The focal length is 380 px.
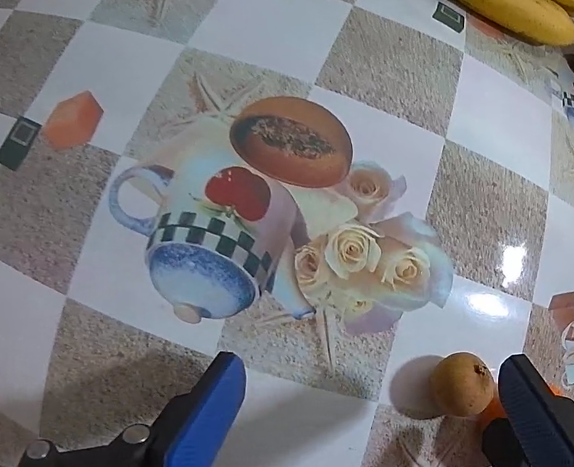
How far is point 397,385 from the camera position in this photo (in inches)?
5.47

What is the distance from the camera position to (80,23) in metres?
0.160

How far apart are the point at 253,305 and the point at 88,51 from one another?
149 millimetres

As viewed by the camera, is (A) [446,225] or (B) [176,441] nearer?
(B) [176,441]

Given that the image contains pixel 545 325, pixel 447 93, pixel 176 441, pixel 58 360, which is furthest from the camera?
pixel 447 93

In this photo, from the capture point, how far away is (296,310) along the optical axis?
14.3cm

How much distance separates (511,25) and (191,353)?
25.3cm

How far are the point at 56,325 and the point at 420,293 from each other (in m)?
0.151

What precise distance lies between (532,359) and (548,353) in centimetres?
1.1

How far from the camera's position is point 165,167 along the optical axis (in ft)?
0.492

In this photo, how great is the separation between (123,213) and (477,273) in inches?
6.04

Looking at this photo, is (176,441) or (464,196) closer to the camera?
(176,441)

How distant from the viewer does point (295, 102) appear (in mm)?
161

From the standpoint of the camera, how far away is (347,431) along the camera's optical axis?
0.133 metres

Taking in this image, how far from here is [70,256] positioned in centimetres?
13.8

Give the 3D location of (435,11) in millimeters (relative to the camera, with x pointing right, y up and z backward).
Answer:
(81, 134, -185)

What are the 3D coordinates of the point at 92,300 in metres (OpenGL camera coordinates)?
(-0.078, -0.025, -0.135)

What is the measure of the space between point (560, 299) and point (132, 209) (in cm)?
20.4

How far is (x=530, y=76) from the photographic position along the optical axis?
184mm

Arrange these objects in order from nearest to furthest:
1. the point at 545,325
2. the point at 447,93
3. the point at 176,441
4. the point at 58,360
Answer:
1. the point at 176,441
2. the point at 58,360
3. the point at 545,325
4. the point at 447,93

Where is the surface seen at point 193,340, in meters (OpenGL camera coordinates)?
(-0.036, -0.039, -0.136)

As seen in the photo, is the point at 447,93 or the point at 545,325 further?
the point at 447,93

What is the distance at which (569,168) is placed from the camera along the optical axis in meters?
0.171
